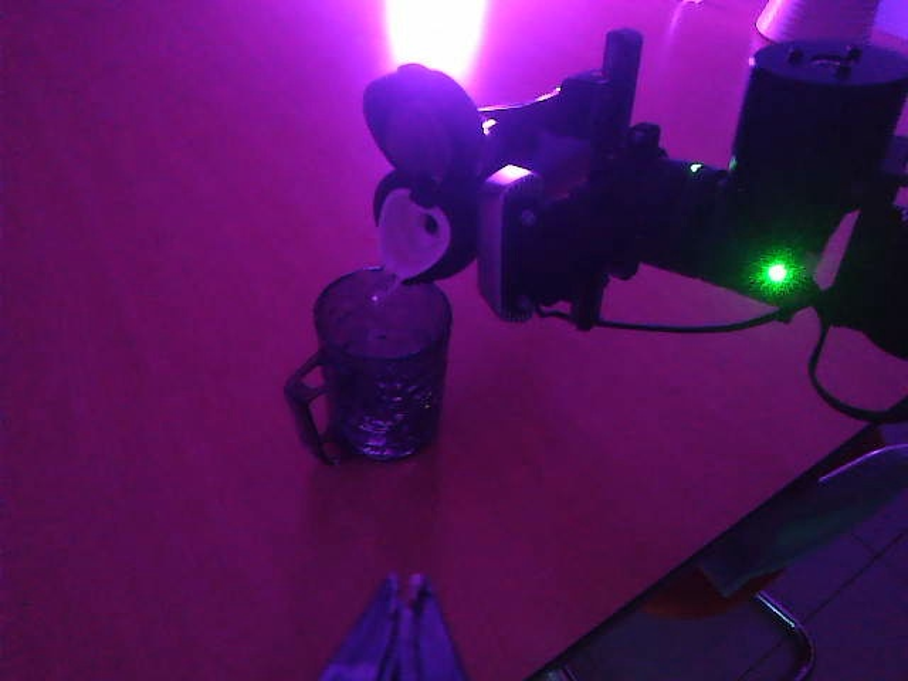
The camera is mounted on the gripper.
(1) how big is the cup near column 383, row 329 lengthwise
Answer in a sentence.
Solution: Tip to tip, the cup near column 383, row 329 measures about 4.6 inches.
